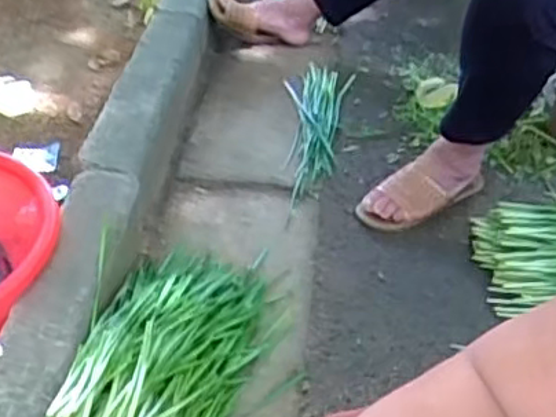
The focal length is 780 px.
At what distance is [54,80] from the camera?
1.54 metres

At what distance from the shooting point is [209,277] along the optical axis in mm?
1105

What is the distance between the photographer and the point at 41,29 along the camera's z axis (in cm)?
169.2

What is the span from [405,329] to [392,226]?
0.717 feet

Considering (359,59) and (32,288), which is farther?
(359,59)

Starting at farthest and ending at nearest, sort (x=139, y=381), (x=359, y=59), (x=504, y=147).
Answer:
(x=359, y=59) > (x=504, y=147) > (x=139, y=381)

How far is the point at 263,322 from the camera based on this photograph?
1.06m

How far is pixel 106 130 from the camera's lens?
1187 mm

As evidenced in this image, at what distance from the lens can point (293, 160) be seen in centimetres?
135.9

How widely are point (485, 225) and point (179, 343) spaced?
50.4cm

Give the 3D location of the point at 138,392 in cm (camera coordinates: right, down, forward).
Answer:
(-15.4, 20.3, 85.4)

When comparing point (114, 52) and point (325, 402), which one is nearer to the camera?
point (325, 402)

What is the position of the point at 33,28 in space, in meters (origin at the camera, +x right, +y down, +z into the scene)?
(-0.530, -0.391, 1.704)

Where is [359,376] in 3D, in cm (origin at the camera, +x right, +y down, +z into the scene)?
(10.5, 21.5, 99.0)

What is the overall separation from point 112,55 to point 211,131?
355 millimetres

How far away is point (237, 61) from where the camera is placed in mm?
1627

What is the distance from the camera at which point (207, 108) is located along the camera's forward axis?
147.4 centimetres

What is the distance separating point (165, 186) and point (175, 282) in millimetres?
271

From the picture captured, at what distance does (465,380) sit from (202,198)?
0.97 meters

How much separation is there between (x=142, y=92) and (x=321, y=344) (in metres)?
0.53

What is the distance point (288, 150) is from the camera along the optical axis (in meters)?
1.38

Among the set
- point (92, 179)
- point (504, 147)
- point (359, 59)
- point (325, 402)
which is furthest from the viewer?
point (359, 59)

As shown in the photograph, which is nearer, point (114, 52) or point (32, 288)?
point (32, 288)
